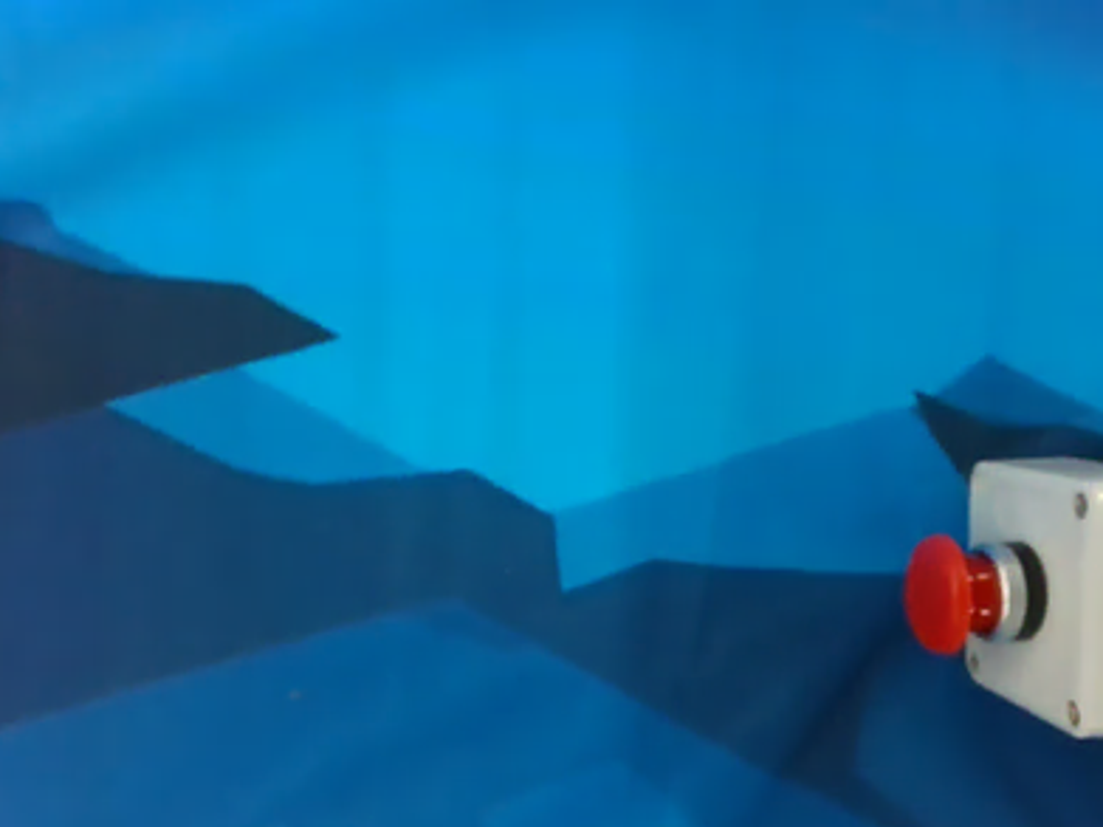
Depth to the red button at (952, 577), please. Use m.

0.366 meters.

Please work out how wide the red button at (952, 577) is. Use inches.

1.2 inches.

